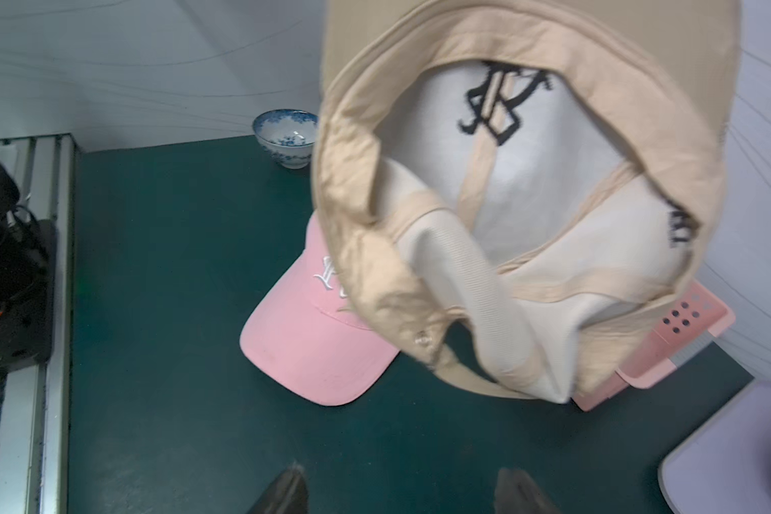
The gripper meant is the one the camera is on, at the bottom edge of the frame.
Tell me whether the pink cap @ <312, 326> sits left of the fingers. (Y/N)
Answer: Y
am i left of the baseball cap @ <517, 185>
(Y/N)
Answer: Y
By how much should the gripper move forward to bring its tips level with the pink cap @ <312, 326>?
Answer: 25.4cm
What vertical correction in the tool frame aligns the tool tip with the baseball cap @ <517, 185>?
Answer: Up 5.1cm
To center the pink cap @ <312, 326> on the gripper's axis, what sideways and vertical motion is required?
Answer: Left 9.0cm, then down 10.4cm
